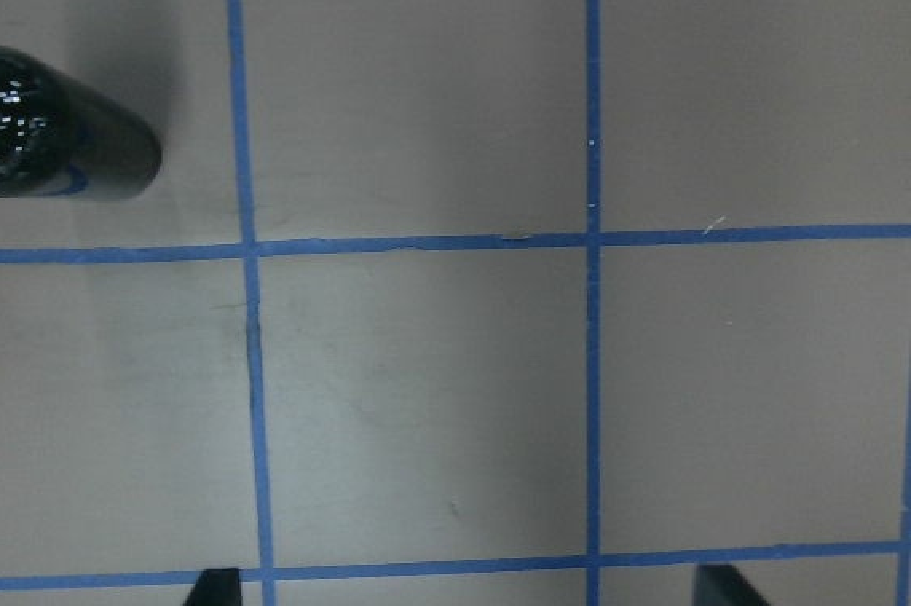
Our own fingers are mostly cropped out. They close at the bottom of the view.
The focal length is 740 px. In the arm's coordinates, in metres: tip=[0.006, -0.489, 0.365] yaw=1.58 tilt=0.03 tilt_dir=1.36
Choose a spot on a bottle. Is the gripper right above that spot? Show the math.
Bottle: pixel (2, 123)
Spot straight below the gripper: (407, 341)
Gap right in the image ≈ -0.186 m
Gap up in the image ≈ 0.127 m
Image right, in the arm's axes = (cos(yaw), sin(yaw)) = (cos(1.58), sin(1.58)) = (-0.009, 1.000)
Image up, in the arm's axes = (-sin(yaw), cos(yaw)) = (-1.000, -0.009)
Move = gap right × image right + gap up × image up = -0.186 × (-0.009, 1.000) + 0.127 × (-1.000, -0.009) = (-0.125, -0.187) m
Goal = tip + move = (0.006, -0.489) + (-0.125, -0.187) = (-0.119, -0.676) m
Distance to move = √((-0.125)² + (-0.187)²) = 0.225 m
Lined up (within 0.02 m)? 0.225 ≥ 0.02, so no
